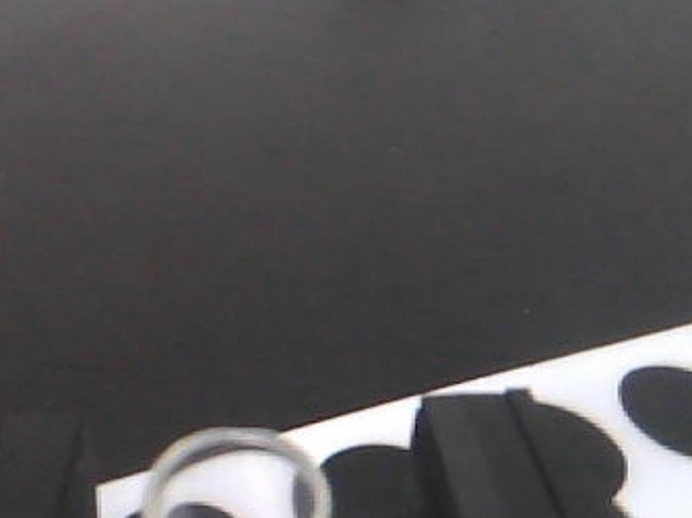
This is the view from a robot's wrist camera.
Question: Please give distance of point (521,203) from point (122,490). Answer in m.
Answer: 0.28m.

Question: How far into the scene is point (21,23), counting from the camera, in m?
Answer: 0.50m.

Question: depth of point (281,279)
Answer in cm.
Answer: 35cm.

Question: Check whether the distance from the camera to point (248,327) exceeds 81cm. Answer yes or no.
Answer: No.

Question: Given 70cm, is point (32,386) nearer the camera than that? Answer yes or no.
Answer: Yes.

